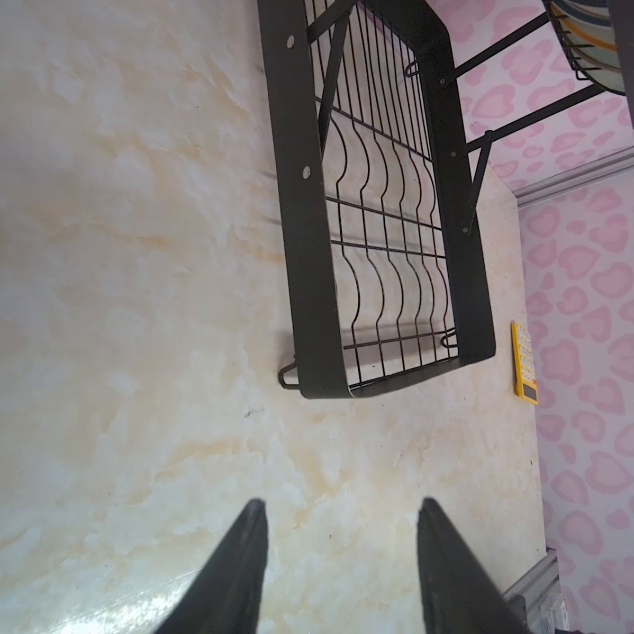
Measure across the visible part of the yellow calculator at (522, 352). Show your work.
Physical size ≈ 14.1 cm
Edge pixels: (519, 323), (527, 400)
Size in the image = √((527 − 519)² + (400 − 323)²) = 77 px
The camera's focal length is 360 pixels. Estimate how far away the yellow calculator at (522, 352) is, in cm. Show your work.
Distance = focal length × physical size ÷ size in the image = 360 × 14.1 ÷ 77 = 65.9 cm
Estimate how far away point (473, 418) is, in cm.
52.6
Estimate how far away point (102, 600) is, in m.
0.188
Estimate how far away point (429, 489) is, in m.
0.420
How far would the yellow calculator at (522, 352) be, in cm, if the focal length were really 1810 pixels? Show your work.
Distance = focal length × physical size ÷ size in the image = 1810 × 14.1 ÷ 77 = 331.4 cm
